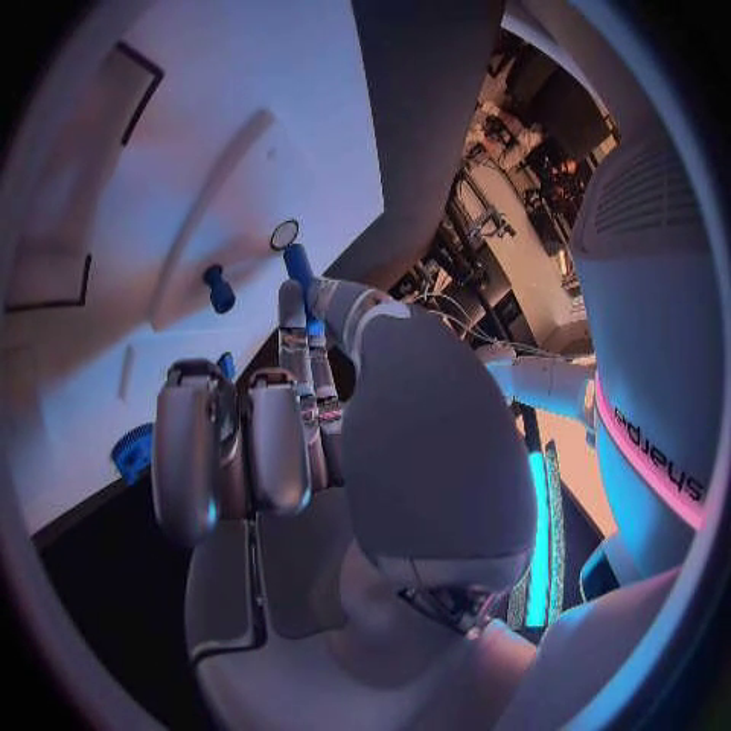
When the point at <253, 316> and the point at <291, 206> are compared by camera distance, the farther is the point at <253, 316>.
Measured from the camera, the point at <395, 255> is 15.2 inches away.
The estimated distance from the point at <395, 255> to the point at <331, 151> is 12.3 inches.
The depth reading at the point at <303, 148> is 3.3 inches.
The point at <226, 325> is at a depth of 5.9 inches.
